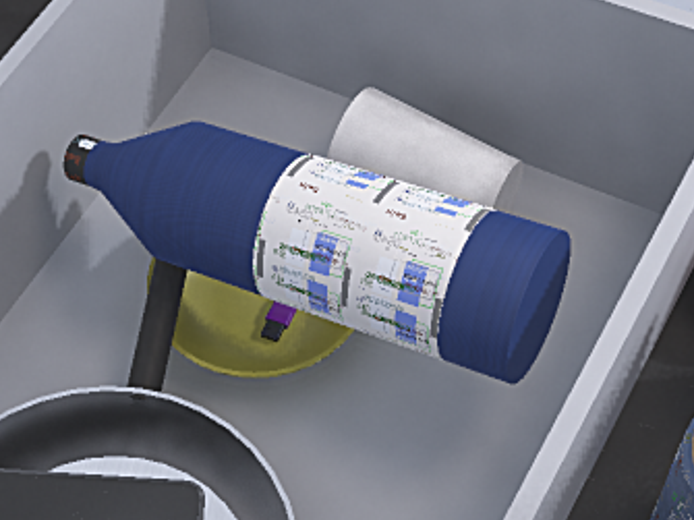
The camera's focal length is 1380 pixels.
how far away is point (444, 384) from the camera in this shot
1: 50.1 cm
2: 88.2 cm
2: 88.2 cm

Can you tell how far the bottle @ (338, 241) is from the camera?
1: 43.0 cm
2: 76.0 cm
2: 76.0 cm

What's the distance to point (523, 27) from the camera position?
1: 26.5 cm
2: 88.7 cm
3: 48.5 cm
2: 88.7 cm

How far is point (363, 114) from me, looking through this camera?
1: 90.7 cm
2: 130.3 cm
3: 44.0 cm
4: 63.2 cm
1: 90.7 cm

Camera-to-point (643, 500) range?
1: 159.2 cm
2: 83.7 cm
2: 83.7 cm

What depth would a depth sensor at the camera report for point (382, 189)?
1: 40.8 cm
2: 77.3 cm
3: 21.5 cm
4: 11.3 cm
2: 77.3 cm

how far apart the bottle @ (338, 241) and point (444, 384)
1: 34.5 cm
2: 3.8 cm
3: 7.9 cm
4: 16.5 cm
4: 16.5 cm

